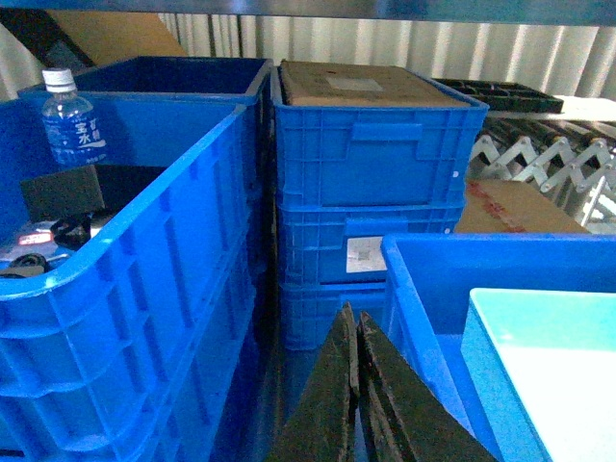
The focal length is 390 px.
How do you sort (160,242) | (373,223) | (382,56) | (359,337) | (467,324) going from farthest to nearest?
(382,56)
(373,223)
(467,324)
(160,242)
(359,337)

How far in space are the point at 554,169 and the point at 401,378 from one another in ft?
4.22

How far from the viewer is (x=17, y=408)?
23.4 cm

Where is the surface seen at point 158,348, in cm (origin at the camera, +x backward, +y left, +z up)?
(-30.3, 12.2, -8.5)

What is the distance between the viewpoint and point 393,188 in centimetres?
62.2

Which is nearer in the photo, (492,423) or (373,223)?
(492,423)

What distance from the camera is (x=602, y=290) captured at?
55.1 cm

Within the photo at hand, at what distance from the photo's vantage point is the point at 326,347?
0.278 ft

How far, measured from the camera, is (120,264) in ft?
0.79

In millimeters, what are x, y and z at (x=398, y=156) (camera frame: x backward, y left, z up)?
(-596, -126, 127)

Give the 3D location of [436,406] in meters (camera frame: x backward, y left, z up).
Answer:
(-0.068, -0.021, -0.029)

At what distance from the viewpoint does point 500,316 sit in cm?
52.2

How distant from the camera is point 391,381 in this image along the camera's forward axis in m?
0.07

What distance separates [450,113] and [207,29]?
114.1cm

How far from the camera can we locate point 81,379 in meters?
0.22

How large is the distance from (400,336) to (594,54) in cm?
171.5

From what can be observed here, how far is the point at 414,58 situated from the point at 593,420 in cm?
143.7

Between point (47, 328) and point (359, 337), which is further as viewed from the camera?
point (47, 328)

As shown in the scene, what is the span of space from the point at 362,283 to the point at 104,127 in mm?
482

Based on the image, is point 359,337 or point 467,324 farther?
point 467,324

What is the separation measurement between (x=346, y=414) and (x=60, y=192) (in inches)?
17.08

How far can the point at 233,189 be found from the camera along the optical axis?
51.6 centimetres

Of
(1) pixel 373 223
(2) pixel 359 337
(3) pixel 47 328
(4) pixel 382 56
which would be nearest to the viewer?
(2) pixel 359 337
